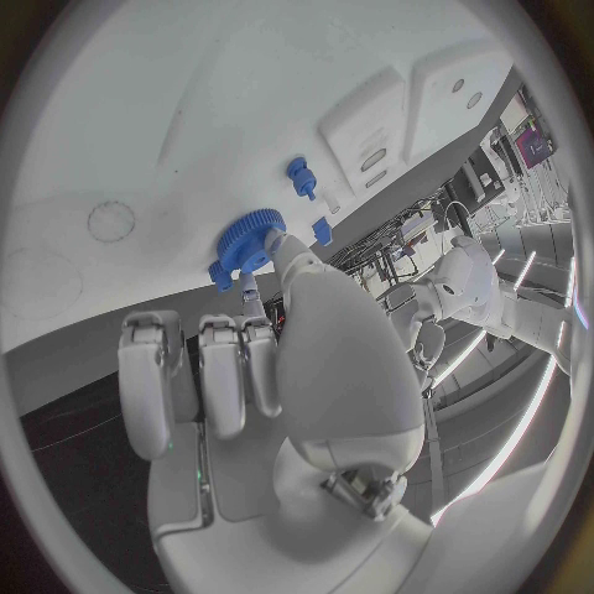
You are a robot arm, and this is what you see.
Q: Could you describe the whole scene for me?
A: A pale robot hand reaches toward a toothed blue part on a white surface, with a few smaller blue pieces nearby. Another robot hand and arm are visible on the right, and behind them is a room with cables, equipment and bright strips of light. The view is curved and tilted, as if through a fisheye lens.
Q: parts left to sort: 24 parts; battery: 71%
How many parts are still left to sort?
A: 24 parts
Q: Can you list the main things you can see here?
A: I can see a robot hand, several blue plastic parts on a white surface, another robot arm, cables and bright strip lights.
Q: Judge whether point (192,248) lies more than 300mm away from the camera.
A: No
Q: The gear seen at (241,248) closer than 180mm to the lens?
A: Yes
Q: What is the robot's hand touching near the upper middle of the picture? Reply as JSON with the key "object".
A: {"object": "blue gear"}
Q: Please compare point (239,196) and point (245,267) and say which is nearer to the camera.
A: Point (239,196)
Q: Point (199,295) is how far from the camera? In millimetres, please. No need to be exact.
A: About 199mm
